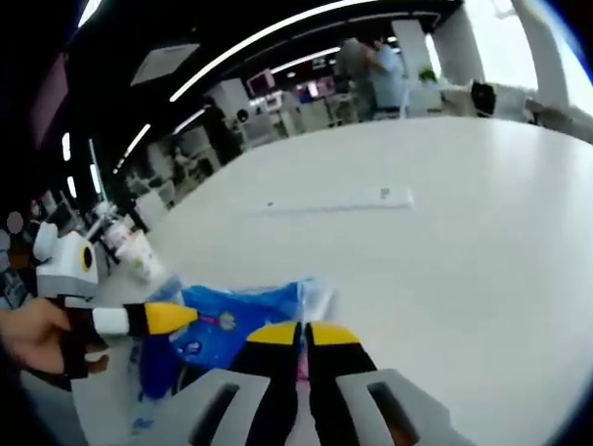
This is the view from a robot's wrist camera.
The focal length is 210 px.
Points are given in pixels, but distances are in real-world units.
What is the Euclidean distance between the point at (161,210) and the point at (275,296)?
80.2in
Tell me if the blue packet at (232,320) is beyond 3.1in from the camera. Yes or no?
yes
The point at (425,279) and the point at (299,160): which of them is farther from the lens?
the point at (299,160)
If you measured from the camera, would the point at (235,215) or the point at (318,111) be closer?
the point at (235,215)
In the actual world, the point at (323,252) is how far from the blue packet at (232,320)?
4.9in
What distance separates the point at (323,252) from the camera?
9.1in
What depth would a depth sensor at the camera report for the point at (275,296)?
5.7in
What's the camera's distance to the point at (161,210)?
67.2in
